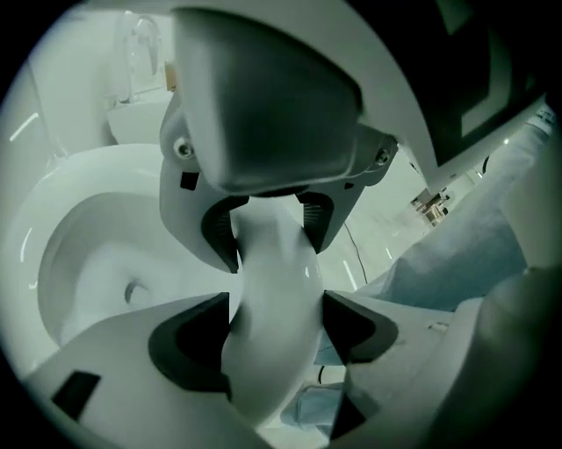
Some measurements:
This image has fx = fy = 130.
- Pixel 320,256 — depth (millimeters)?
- About 740 millimeters.
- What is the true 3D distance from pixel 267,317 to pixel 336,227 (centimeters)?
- About 9.1 centimeters.
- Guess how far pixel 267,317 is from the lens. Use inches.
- About 2.4 inches.
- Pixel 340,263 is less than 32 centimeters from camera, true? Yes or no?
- No.
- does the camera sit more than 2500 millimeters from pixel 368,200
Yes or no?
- No.
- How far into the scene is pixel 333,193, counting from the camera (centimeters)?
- About 8.9 centimeters.
